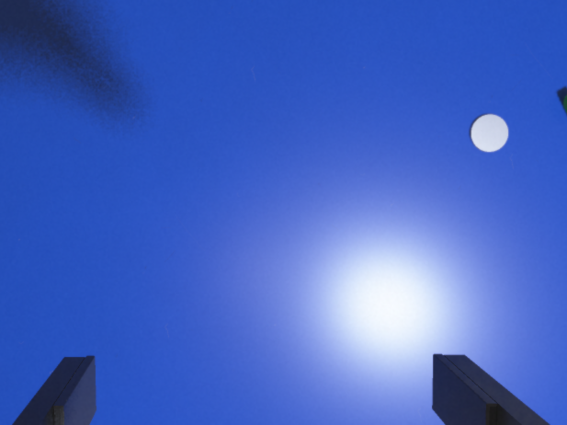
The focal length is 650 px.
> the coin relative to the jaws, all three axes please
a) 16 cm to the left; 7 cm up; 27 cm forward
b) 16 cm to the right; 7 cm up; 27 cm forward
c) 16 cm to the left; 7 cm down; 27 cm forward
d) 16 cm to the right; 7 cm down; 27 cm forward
b)
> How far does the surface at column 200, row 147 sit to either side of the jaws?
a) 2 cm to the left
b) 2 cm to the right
a)
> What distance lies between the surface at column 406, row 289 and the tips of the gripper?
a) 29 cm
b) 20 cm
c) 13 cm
a)
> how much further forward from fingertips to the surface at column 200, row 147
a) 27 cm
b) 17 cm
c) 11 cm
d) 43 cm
a)
